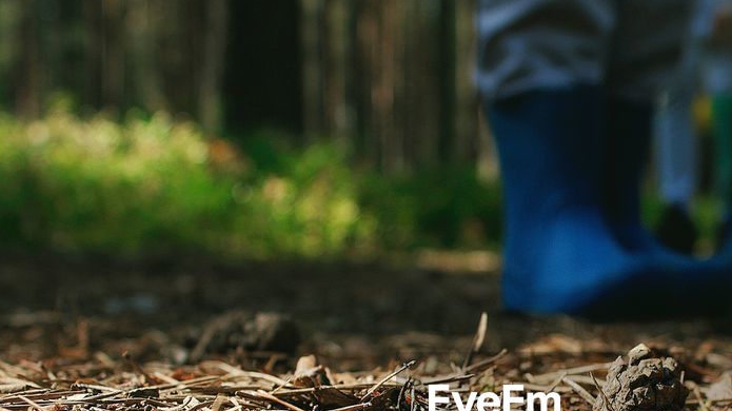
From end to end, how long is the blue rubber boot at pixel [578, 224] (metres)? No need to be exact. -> Probably 0.2 m.
